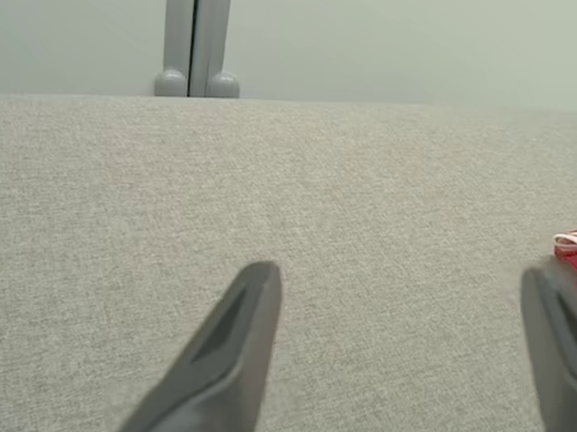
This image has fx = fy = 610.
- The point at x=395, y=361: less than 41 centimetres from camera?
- yes
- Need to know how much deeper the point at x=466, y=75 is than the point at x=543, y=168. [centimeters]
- Roughly 49.2 centimetres farther from the camera.
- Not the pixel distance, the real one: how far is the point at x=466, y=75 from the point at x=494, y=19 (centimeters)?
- They're about 9.6 centimetres apart.
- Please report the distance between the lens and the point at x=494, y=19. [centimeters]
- The point at x=494, y=19 sits about 90.4 centimetres away.
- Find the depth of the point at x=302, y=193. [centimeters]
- Around 35.6 centimetres.
